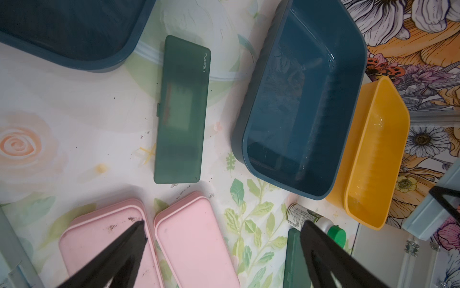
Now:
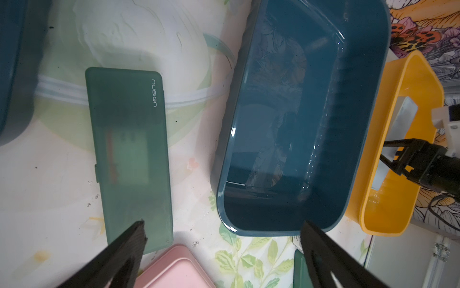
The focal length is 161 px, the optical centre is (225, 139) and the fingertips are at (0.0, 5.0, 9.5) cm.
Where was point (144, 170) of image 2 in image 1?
[186, 119]
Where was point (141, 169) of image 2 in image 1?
[185, 117]
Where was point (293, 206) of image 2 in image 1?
[291, 181]
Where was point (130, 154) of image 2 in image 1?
[180, 104]
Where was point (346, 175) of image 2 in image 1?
[334, 158]
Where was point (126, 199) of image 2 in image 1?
[171, 137]
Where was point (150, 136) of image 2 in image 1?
[195, 94]
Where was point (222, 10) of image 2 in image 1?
[252, 21]
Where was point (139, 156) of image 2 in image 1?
[185, 107]
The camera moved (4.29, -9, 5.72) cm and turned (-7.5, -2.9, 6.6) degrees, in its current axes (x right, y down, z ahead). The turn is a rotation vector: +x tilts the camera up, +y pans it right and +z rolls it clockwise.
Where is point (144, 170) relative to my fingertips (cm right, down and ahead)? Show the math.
Same point in image 1: (186, 119)
Lens distortion: small
Without the rotation = (186, 119) rotated by (7.5, 2.9, -6.6) degrees = (190, 102)
Shift in y = 102 - 170 = -68 px
Pixels from centre = 102 - 139 = -37 px
Depth = (focal length * move down - pixels from centre * move ahead) / shift = (161 * (-9) - (-37) * 5.72) / (-68) = (-1449 - (-211.64)) / (-68) = -1237.36 / (-68) = 18.2 cm
Right of the camera: about -9.1 cm
Down from the camera: about 3.3 cm
Offset = (right, down, depth) - fingertips = (-9.1, 3.3, 18.2) - (0.0, 5.0, 9.5) = (-9.1, -1.7, 8.7) cm
If I closed now, would that point be between the fingertips? no
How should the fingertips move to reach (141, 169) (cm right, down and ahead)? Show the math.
Same point in image 1: (185, 117)
Lens distortion: small
Without the rotation = (185, 117) rotated by (7.5, 2.9, -6.6) degrees = (189, 100)
Shift in y = 100 - 169 = -69 px
Pixels from centre = 100 - 139 = -39 px
Depth = (focal length * move down - pixels from centre * move ahead) / shift = (161 * (-9) - (-39) * 5.72) / (-69) = (-1449 - (-223.08)) / (-69) = -1225.92 / (-69) = 17.8 cm
Right of the camera: about -9.2 cm
Down from the camera: about 3.1 cm
Offset = (right, down, depth) - fingertips = (-9.2, 3.1, 17.8) - (0.0, 5.0, 9.5) = (-9.2, -1.9, 8.3) cm
If I closed now, would that point be between the fingertips? no
